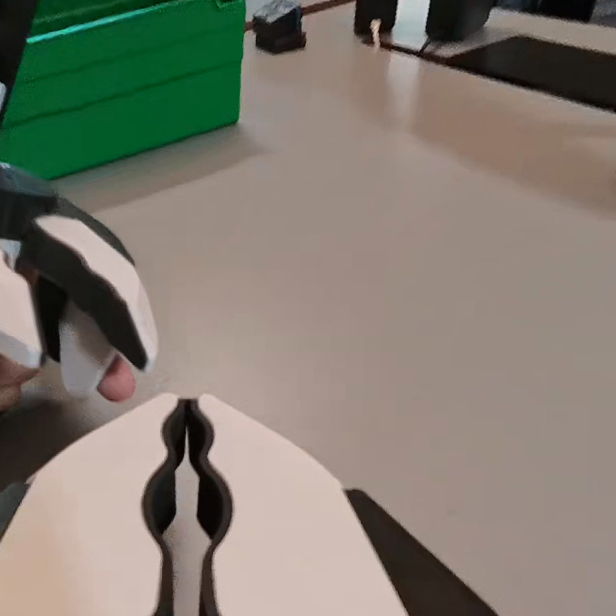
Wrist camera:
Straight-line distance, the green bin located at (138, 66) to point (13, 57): 262 mm.
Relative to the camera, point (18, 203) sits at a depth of 208 mm.
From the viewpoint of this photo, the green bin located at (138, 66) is 467 mm away.
